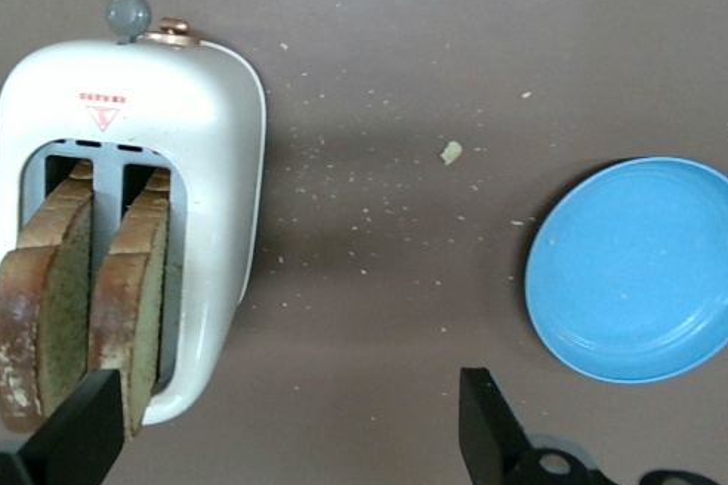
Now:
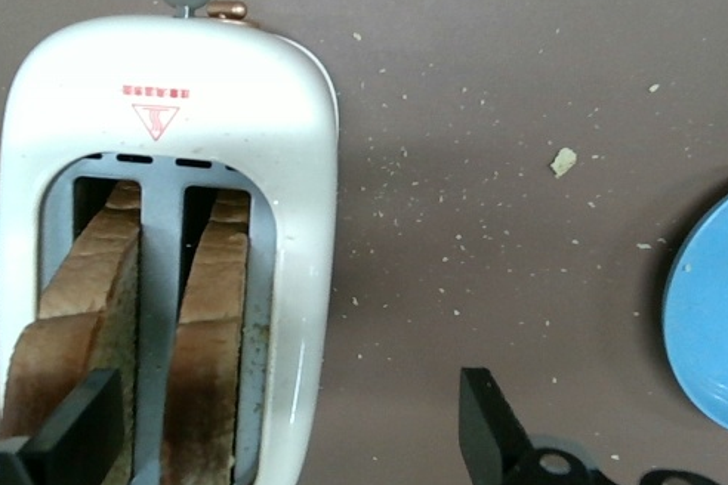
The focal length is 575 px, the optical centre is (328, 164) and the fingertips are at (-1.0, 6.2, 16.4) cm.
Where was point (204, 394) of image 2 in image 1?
[117, 295]
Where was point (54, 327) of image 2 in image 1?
[25, 252]
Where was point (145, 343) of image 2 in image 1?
[96, 274]
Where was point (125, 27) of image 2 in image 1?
[81, 51]
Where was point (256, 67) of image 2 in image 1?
[174, 81]
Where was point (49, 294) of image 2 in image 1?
[24, 233]
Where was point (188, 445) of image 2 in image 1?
[107, 326]
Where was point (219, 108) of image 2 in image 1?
[147, 110]
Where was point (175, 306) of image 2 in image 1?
[110, 245]
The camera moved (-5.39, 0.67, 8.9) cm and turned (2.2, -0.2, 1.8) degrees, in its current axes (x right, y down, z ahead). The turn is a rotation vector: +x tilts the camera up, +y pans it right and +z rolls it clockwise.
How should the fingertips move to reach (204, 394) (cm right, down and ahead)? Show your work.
In image 1: (117, 295)
Lens distortion: small
Without the rotation = (117, 295) rotated by (-2.2, 0.2, -1.8) degrees = (122, 325)
Parallax in x = 122 - 204 = -82 px
Pixels from centre = 122 - 328 = -206 px
Depth = (focal length × move right - pixels from centre × move ahead) / parallax = (575 × (-5.39) - (-206) × 8.9) / (-82) = (-3099.25 - (-1833.4)) / (-82) = -1265.85 / (-82) = 15.4 cm
Right of the camera = (x - centre x) × depth / focal length = (204 - 328) × 15.4 / 575 = -3.3 cm
Down from the camera = (y - centre y) × depth / focal length = (394 - 164) × 15.4 / 575 = 6.2 cm
Offset = (right, down, depth) - fingertips = (-3.3, 6.2, 15.4) - (-1.0, 6.2, 16.4) = (-2.3, 0.0, -1.0) cm
Between the fingers? maybe
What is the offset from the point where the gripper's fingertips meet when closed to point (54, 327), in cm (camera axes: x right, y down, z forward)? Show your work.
In image 1: (25, 252)
Lens distortion: small
Without the rotation = (25, 252) rotated by (-2.2, 0.2, -1.8) degrees = (29, 284)
Parallax in y = 284 - 327 = -43 px
Pixels from centre = 284 - 164 = 120 px
Depth = (focal length × move down - pixels from centre × move ahead) / parallax = (575 × 0.67 - 120 × 8.9) / (-43) = (385.25 - 1068) / (-43) = -682.75 / (-43) = 15.9 cm
Right of the camera ≈ -7.7 cm
Down from the camera ≈ 4.6 cm
Offset = (right, down, depth) - fingertips = (-7.7, 4.6, 15.9) - (-1.0, 6.2, 16.4) = (-6.7, -1.6, -0.5) cm
Between the fingers? no
